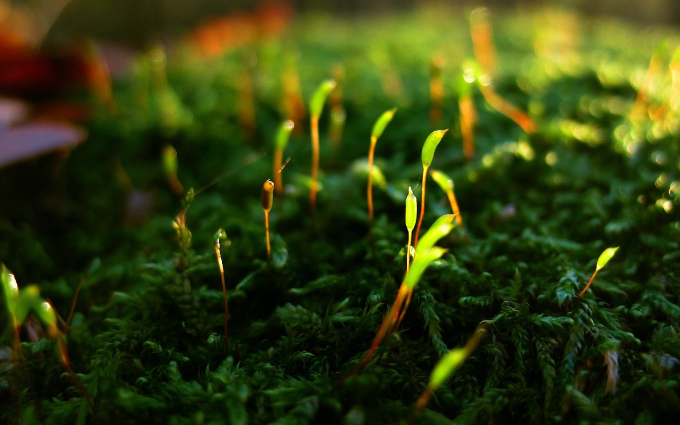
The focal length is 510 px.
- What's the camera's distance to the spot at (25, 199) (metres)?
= 0.070
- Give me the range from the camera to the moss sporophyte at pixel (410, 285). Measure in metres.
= 0.037
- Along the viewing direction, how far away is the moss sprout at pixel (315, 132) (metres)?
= 0.056
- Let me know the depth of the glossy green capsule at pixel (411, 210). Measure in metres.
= 0.043
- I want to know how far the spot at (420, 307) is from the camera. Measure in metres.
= 0.047
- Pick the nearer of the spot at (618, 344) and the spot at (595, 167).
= spot at (618, 344)
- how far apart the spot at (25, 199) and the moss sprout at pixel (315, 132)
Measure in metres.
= 0.044
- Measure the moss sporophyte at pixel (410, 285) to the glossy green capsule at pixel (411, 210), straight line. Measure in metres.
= 0.008
